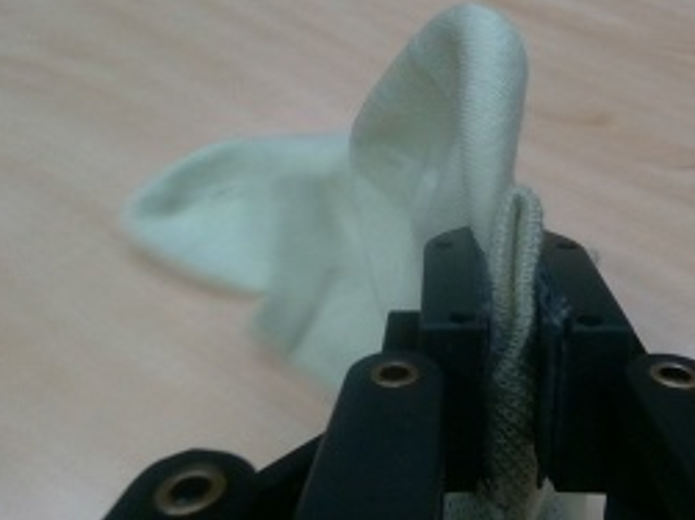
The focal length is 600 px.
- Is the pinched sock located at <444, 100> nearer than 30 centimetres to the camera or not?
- Yep.
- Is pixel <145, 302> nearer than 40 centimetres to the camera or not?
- Yep.
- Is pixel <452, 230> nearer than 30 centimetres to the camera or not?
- Yep.
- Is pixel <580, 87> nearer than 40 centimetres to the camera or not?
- Yep.
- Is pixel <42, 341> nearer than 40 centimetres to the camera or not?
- Yep.
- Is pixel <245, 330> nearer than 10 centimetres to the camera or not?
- Nope.
